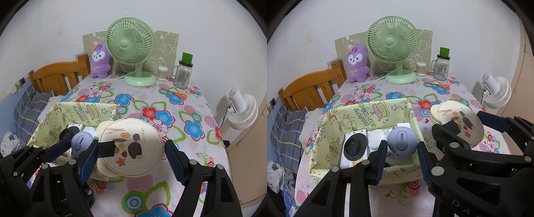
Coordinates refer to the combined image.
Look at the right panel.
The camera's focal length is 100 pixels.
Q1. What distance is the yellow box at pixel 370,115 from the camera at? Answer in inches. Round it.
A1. approx. 9 in

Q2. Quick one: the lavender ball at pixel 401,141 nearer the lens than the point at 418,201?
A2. yes

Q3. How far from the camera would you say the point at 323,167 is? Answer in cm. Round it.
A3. approx. 13 cm

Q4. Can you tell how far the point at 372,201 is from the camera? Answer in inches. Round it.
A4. approx. 6 in

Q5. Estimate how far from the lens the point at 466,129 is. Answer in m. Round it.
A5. approx. 0.10 m

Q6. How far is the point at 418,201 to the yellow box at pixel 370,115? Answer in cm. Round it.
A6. approx. 22 cm

